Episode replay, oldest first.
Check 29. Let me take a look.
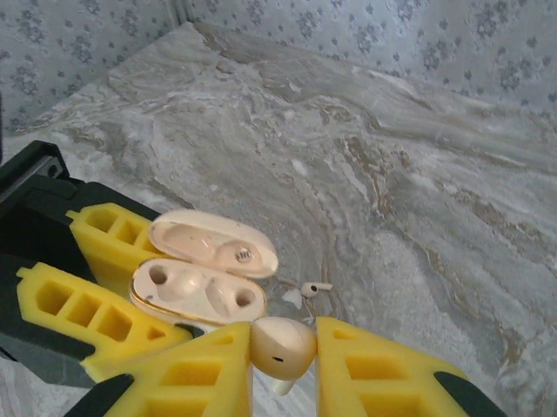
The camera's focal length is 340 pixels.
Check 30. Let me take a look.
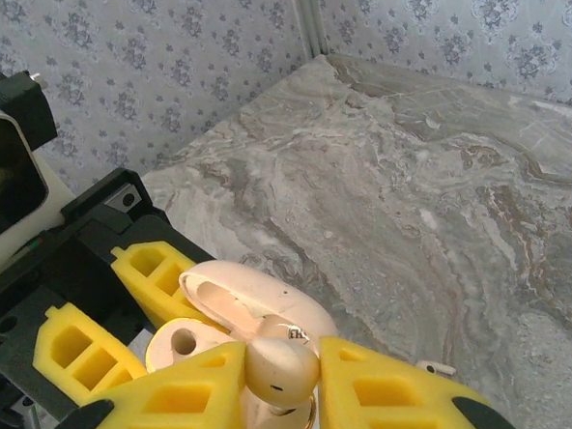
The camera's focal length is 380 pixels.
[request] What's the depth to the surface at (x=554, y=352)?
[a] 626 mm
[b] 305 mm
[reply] b
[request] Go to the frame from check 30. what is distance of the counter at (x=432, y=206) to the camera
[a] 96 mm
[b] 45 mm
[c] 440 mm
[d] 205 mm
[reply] c
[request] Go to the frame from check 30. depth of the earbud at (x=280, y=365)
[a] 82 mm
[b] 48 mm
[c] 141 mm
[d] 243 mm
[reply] a
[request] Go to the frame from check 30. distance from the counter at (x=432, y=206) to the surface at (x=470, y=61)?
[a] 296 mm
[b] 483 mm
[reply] a
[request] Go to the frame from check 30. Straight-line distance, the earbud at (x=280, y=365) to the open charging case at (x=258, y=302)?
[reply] 23 mm
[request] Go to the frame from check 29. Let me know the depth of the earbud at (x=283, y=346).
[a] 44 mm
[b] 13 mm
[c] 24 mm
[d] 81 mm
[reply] d
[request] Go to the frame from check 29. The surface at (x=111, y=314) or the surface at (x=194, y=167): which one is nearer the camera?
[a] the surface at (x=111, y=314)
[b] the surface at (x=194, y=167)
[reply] a
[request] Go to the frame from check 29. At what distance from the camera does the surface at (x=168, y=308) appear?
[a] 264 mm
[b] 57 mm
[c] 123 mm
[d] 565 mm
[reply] c
